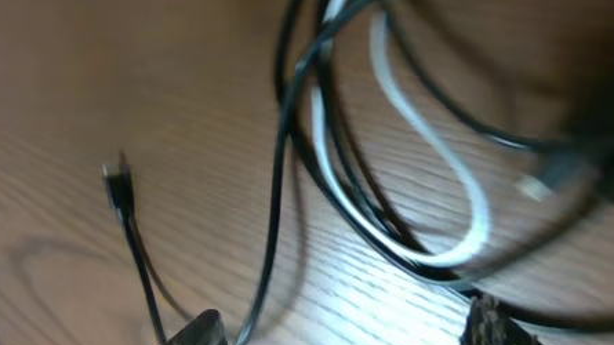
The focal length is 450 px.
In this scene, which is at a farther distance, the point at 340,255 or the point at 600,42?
the point at 340,255

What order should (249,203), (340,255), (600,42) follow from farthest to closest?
(249,203), (340,255), (600,42)

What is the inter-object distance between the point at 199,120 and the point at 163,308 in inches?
4.32

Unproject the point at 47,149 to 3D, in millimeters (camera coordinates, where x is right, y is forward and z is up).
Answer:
(-160, 287, 14)

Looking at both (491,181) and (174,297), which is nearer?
(491,181)

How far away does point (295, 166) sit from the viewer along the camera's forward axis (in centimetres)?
20.4

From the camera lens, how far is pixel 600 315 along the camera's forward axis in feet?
0.494

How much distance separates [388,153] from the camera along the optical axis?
18.2 centimetres

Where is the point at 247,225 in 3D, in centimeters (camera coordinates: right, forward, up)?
(-2.9, 22.0, -2.6)

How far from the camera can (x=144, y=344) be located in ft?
0.872

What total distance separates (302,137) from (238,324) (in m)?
0.104

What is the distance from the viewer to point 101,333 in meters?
0.284

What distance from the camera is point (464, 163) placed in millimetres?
168

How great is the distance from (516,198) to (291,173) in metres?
0.096

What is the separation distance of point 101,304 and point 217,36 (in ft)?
0.589

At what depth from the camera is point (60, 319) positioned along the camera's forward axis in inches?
11.91

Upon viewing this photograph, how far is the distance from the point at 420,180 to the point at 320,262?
60 mm

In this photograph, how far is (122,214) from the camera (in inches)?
10.19

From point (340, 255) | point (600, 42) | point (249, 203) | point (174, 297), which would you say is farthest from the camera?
point (174, 297)

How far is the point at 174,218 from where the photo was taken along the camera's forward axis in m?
0.243

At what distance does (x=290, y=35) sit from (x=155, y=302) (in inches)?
6.56

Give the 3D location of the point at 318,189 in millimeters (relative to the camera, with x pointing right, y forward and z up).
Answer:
(5, 200, -8)
